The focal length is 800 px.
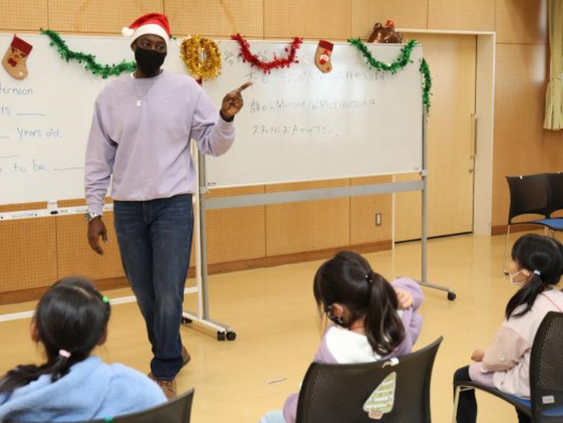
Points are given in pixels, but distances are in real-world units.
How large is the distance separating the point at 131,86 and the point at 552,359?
2.16 metres

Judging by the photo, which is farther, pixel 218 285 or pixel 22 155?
pixel 218 285

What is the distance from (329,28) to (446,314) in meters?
2.90

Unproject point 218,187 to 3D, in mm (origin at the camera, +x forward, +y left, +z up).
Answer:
(4976, 395, 151)

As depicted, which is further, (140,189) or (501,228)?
(501,228)

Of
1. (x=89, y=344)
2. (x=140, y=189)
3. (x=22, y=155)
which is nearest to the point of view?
(x=89, y=344)

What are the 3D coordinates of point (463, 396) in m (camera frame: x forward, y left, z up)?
(3.04, -0.69, -0.70)

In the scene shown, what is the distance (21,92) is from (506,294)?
360 centimetres

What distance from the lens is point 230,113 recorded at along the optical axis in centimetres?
348

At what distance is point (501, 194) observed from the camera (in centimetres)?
841

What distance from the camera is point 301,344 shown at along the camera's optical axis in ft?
15.5

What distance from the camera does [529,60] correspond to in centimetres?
844

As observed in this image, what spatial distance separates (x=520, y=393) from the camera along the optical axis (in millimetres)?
2732

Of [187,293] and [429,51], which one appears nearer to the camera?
[187,293]

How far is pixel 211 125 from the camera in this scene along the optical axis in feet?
12.1

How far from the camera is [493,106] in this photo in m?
8.19

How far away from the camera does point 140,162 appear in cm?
359

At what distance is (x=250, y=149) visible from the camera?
16.8 feet

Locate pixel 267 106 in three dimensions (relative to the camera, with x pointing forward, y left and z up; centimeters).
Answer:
(521, 9, 68)

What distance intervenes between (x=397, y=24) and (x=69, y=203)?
136 inches

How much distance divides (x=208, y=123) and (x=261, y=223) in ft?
10.5

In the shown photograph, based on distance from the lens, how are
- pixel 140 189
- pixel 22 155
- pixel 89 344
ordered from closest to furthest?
1. pixel 89 344
2. pixel 140 189
3. pixel 22 155

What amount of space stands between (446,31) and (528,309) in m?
5.49
